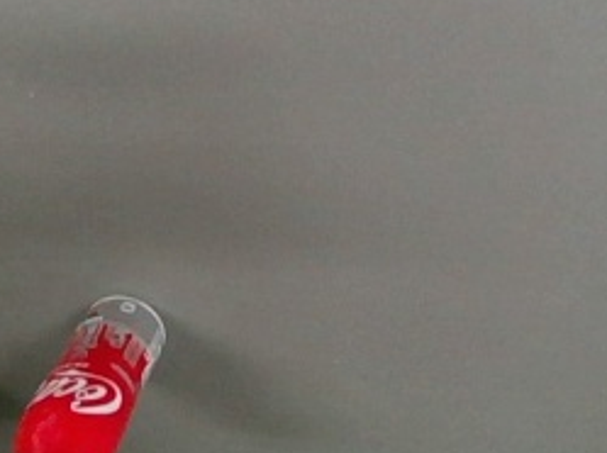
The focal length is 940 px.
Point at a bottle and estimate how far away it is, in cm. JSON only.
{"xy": [84, 405], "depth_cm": 48.7}
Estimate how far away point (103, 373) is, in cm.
51.3
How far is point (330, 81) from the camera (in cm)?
52.7
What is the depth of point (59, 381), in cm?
50.0
